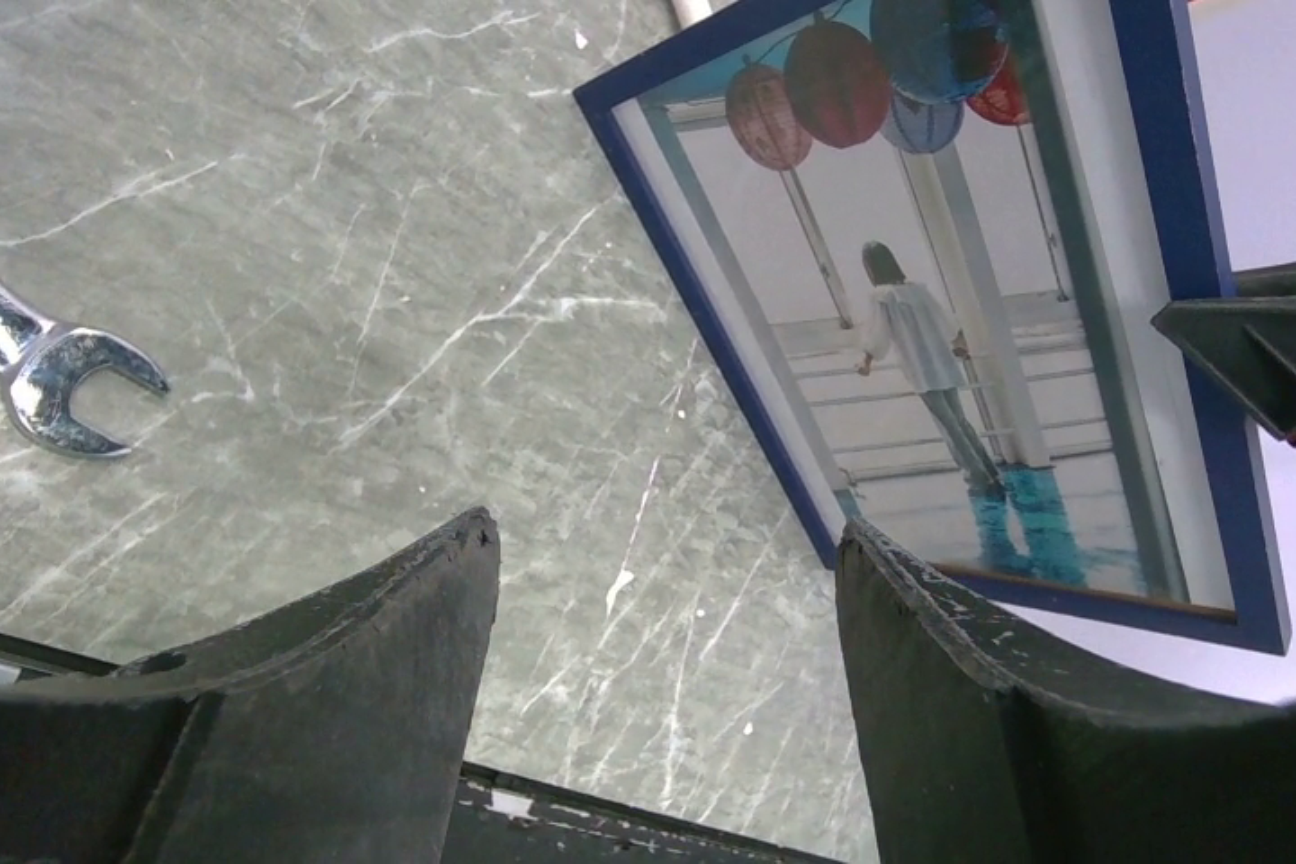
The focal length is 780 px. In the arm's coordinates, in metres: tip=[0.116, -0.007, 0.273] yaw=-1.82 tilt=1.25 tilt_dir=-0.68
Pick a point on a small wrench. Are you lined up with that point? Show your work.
Small wrench: at (42, 351)
Going straight down, the gripper lands at: (183, 537)
Gap right in the image: about -0.053 m
Gap up in the image: about 0.067 m
Image right, in the arm's axes = (cos(yaw), sin(yaw)) = (cos(-1.82), sin(-1.82)) = (-0.247, -0.969)
Image up, in the arm's axes = (-sin(yaw), cos(yaw)) = (0.969, -0.247)
Move = gap right * image right + gap up * image up = -0.053 * (-0.247, -0.969) + 0.067 * (0.969, -0.247) = (0.078, 0.035) m
New position = tip + move = (0.116, -0.007) + (0.078, 0.035) = (0.194, 0.028) m
Distance to move = sqrt(0.078^2 + 0.035^2) = 0.085 m
Lined up (within 0.02 m)? 0.085 >= 0.02, so no
